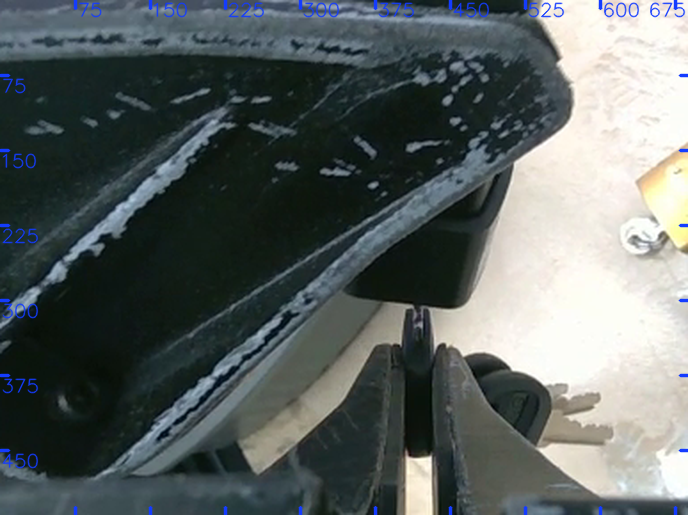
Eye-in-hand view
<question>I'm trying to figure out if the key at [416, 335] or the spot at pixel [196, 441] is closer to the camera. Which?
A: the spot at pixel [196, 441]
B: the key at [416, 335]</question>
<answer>B</answer>
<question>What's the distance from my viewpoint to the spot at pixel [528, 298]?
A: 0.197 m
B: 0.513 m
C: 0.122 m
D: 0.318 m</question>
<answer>D</answer>
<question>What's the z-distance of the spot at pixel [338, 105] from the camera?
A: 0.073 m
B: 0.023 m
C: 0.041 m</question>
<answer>A</answer>
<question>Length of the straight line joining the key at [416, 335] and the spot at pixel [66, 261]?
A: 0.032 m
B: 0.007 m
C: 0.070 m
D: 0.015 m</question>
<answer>C</answer>
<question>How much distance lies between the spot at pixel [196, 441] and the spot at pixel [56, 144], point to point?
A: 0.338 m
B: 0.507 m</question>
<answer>A</answer>
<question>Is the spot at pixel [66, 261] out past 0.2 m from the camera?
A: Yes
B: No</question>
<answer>B</answer>
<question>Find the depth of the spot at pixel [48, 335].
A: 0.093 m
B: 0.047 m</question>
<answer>A</answer>
